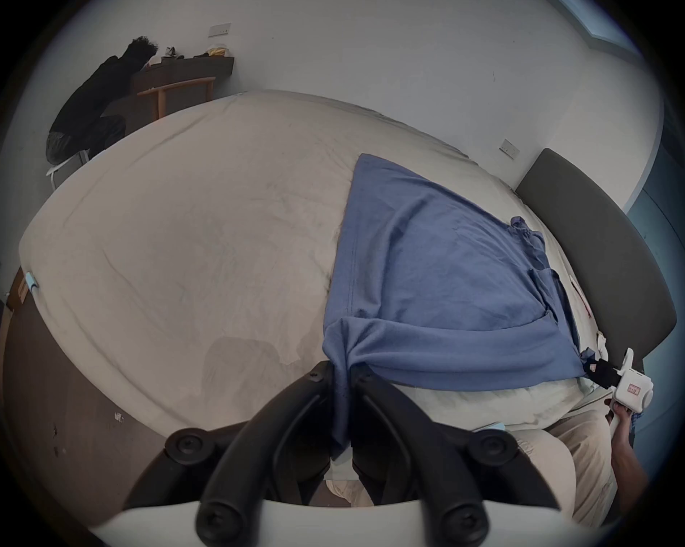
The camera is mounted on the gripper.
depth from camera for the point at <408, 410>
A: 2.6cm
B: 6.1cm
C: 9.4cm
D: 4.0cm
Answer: B
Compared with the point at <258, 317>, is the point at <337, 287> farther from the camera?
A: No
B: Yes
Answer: B
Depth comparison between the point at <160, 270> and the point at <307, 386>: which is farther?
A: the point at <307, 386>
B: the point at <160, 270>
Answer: B
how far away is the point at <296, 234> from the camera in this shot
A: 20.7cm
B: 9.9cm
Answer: A
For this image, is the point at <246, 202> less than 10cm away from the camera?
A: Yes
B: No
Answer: B
